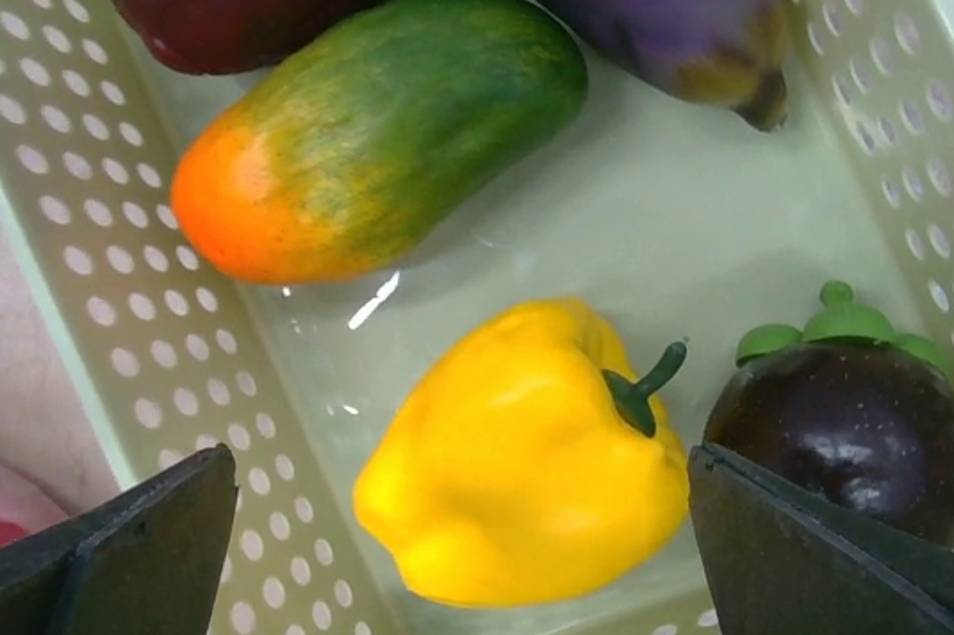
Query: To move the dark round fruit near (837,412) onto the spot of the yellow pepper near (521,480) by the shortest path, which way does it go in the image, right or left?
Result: left
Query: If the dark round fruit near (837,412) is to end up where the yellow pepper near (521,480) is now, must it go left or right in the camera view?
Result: left
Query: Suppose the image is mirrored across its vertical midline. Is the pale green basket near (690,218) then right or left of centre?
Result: left
